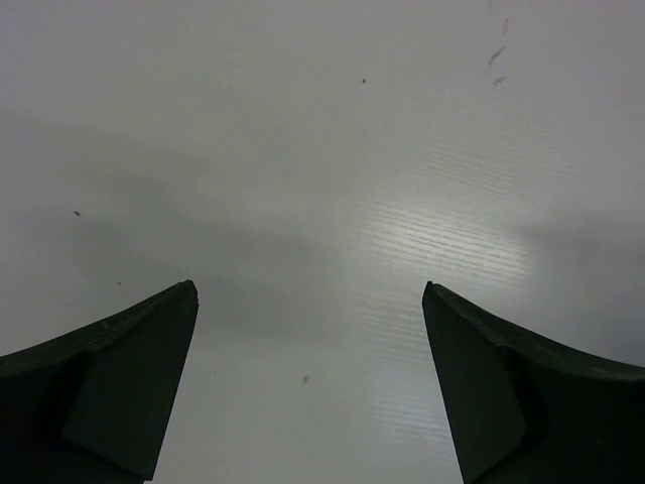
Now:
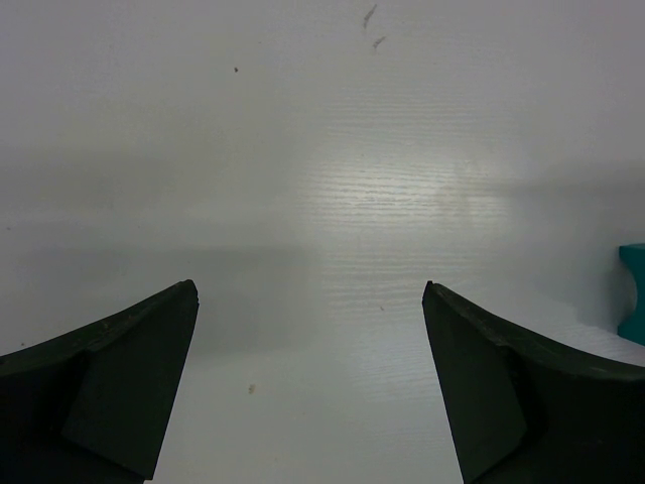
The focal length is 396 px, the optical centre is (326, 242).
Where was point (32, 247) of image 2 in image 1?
[151, 199]
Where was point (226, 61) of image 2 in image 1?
[357, 71]
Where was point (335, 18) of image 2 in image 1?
[463, 52]
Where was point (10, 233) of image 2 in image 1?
[137, 182]
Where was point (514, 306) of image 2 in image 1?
hidden
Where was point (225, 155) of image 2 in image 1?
[336, 155]
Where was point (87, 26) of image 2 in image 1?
[247, 21]
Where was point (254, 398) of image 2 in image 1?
[306, 389]
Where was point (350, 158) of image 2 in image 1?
[449, 182]
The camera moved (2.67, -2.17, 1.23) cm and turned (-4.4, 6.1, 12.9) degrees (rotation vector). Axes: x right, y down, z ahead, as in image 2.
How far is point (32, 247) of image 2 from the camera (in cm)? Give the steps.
In image 1: (151, 199)
Lens distortion: small
With the camera's turn undone = (151, 199) rotated by (4.4, -6.1, -12.9) degrees = (87, 213)
Shift in x = 87 − 32 = 55 px
Pixels from centre = 87 − 326 = -239 px
Depth = (focal length × move right − pixels from centre × move ahead) / shift = (396 × 2.67 − (-239) × 1.23) / 55 = (1057.32 − (-293.97)) / 55 = 1351.29 / 55 = 24.6 cm
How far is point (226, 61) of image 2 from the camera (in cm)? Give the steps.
In image 1: (357, 71)
Lens distortion: small
With the camera's turn undone = (357, 71) rotated by (4.4, -6.1, -12.9) degrees = (271, 35)
Shift in x = 271 − 226 = 45 px
Pixels from centre = 271 − 326 = -55 px
Depth = (focal length × move right − pixels from centre × move ahead) / shift = (396 × 2.67 − (-55) × 1.23) / 45 = (1057.32 − (-67.65)) / 45 = 1124.97 / 45 = 25.0 cm
